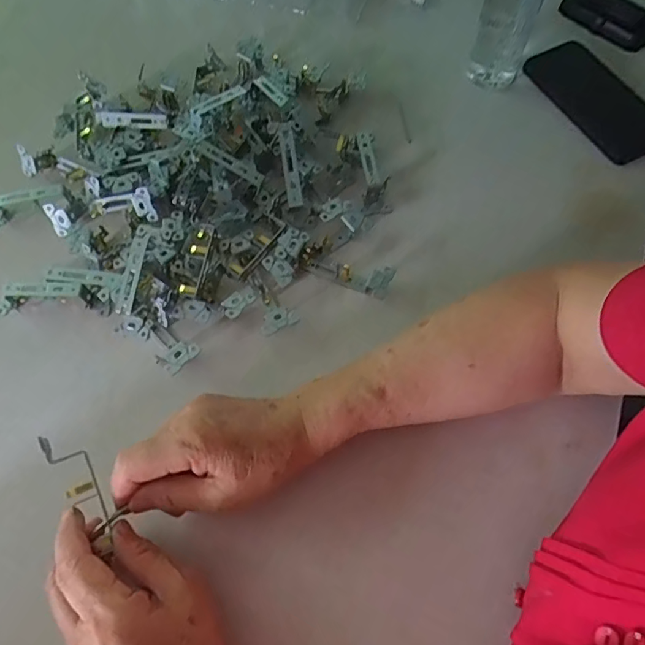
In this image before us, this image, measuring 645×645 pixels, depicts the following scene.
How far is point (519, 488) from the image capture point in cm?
37.3

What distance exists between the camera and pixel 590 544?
0.27m

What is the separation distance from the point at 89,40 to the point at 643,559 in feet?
2.47

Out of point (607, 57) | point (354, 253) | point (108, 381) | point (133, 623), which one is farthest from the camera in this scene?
point (607, 57)

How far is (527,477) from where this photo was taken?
0.38m

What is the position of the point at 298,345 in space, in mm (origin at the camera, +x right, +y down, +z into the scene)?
(-21, 20, 424)

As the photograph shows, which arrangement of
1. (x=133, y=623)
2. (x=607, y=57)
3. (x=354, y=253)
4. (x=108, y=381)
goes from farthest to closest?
(x=607, y=57) > (x=354, y=253) > (x=108, y=381) > (x=133, y=623)

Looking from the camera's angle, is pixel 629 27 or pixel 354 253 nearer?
pixel 354 253

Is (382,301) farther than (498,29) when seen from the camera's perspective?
No

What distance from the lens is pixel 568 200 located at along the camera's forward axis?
0.51m

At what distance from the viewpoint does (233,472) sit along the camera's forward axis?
1.046ft

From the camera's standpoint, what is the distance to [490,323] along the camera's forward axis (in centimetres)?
35.3

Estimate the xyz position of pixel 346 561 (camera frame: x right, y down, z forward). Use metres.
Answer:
(0.018, 0.176, 0.354)

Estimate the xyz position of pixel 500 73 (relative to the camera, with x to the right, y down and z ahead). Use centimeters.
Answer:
(20.5, -28.6, 55.5)

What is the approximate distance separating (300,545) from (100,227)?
0.34m

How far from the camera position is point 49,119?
0.56 m

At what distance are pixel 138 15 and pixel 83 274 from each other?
41.6 cm

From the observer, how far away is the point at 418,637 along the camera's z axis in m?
0.33

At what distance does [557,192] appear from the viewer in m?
0.51

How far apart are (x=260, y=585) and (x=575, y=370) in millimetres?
278

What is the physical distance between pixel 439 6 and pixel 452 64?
0.281 ft

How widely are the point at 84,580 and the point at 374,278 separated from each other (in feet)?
1.01

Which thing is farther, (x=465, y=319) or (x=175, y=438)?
(x=465, y=319)
